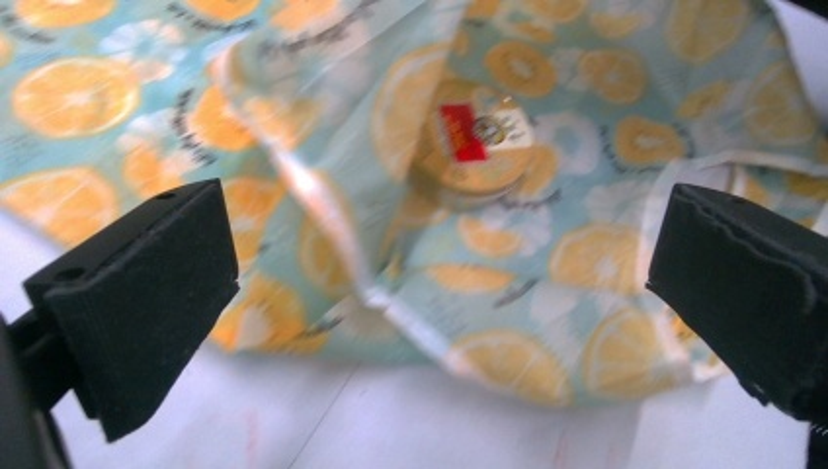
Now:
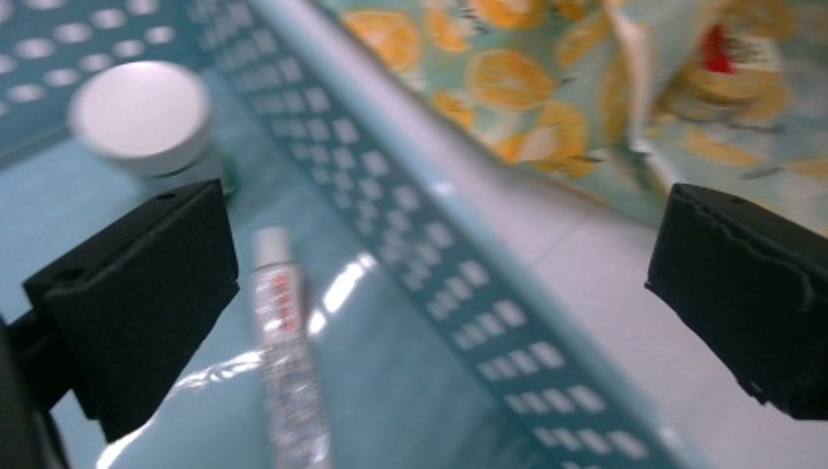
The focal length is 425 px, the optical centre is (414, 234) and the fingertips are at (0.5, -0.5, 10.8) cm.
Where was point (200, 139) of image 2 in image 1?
out of view
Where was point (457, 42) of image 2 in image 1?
[175, 181]
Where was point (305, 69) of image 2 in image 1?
out of view
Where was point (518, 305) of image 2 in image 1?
out of view
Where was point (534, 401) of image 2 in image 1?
out of view
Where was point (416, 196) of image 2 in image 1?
out of view
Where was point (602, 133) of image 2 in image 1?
[326, 294]
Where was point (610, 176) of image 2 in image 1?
[355, 336]
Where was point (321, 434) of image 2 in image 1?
out of view
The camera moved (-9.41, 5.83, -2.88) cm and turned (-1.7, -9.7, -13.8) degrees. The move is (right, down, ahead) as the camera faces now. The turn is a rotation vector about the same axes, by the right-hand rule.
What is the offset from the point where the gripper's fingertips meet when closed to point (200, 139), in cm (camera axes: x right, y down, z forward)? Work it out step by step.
In image 1: out of view, so can't triangulate
Depth by eye ≈ 14.6 cm
Right of the camera = (x − centre x) × depth / focal length = (200 − 414) × 14.6 / 425 = -7.4 cm
Down from the camera = (y − centre y) × depth / focal length = (139 − 234) × 14.6 / 425 = -3.3 cm
From the fingertips = (right, down, depth) − fingertips = (-7.4, -3.3, 14.6) − (0.5, -0.5, 10.8) = (-7.9, -2.8, 3.8) cm
If I closed now, would that point be between the fingertips? no
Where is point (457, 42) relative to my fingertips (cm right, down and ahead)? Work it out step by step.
In image 1: (175, 181)
Lens distortion: small
Without the rotation = (175, 181) rotated by (1.7, 9.7, 13.8) degrees = (280, 129)
Disparity in x = 280 − 457 = -177 px
Pixels from centre = 280 − 414 = -134 px
Depth = (focal length × move right − pixels from centre × move ahead) / disparity = (425 × (-9.41) − (-134) × (-2.88)) / (-177) = (-3999.25 − 385.92) / (-177) = -4385.17 / (-177) = 24.8 cm
Right of the camera = (x − centre x) × depth / focal length = (457 − 414) × 24.8 / 425 = 2.5 cm
Down from the camera = (y − centre y) × depth / focal length = (42 − 234) × 24.8 / 425 = -11.2 cm
From the fingertips = (right, down, depth) − fingertips = (2.5, -11.2, 24.8) − (0.5, -0.5, 10.8) = (2.0, -10.7, 14.0) cm
If I closed now, would that point be between the fingertips? no
